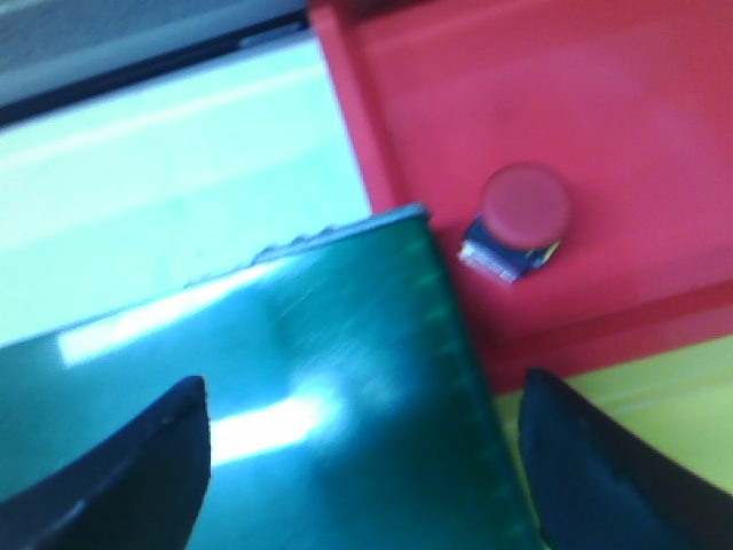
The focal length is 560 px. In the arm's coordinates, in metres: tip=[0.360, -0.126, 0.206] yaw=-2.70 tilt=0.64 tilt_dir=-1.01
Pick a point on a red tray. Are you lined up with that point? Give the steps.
Red tray: at (607, 92)
Spot straight below the gripper: (403, 419)
Error right in the image ≈ 0.118 m
Error up in the image ≈ 0.174 m
Image right, in the arm's axes = (cos(yaw), sin(yaw)) = (cos(-2.70), sin(-2.70)) = (-0.904, -0.427)
Image up, in the arm's axes = (-sin(yaw), cos(yaw)) = (0.427, -0.904)
Move = error right * image right + error up * image up = 0.118 * (-0.904, -0.427) + 0.174 * (0.427, -0.904) = (-0.032, -0.208) m
Target = tip + move = (0.360, -0.126) + (-0.032, -0.208) = (0.328, -0.334) m
Distance to move = sqrt((-0.032)^2 + (-0.208)^2) = 0.210 m
Lined up (within 0.02 m)? 0.210 >= 0.02, so no
